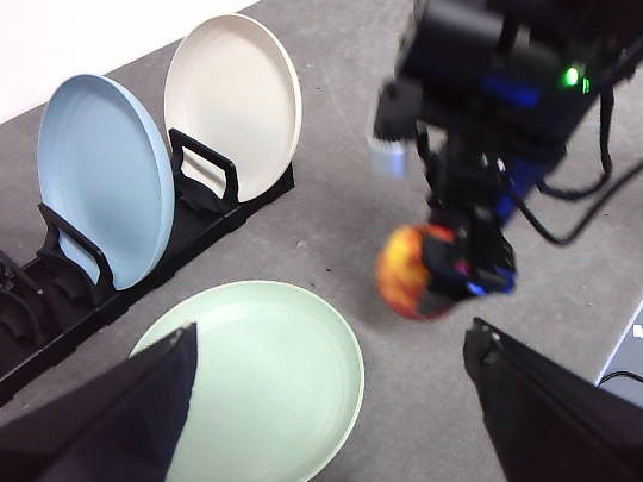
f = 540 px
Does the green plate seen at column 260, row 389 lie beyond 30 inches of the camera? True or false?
false
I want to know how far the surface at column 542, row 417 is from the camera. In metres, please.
Maybe 0.097 metres.
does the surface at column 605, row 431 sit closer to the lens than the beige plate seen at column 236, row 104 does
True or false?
true
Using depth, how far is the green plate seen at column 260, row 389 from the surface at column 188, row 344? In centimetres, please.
Roughly 35.1 centimetres.
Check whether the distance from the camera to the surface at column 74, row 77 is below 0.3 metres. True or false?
false
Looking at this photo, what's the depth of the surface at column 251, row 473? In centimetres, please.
It's 41.0 centimetres away.
